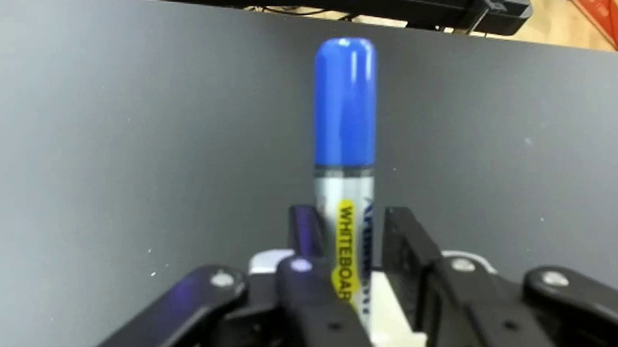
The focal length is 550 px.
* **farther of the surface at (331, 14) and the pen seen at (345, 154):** surface at (331, 14)
